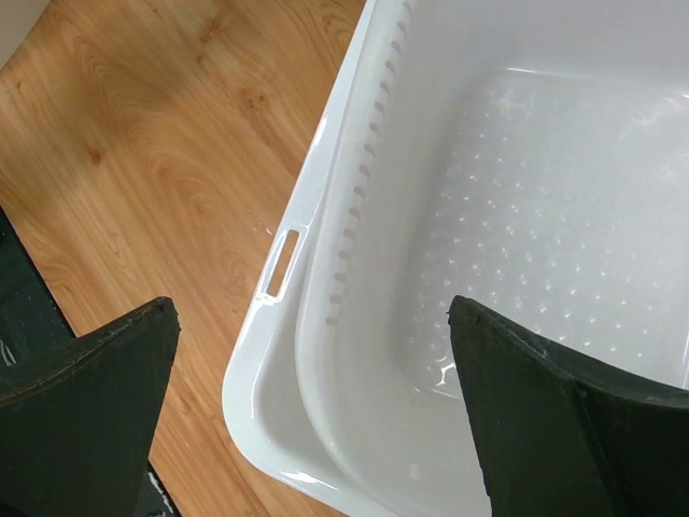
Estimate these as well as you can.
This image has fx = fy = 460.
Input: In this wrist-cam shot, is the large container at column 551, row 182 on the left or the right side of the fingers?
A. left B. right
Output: B
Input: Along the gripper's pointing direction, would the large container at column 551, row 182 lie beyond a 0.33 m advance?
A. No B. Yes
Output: A
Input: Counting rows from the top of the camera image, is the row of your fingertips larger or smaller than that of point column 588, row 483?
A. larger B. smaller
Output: B
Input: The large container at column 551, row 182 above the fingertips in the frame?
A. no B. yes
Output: B
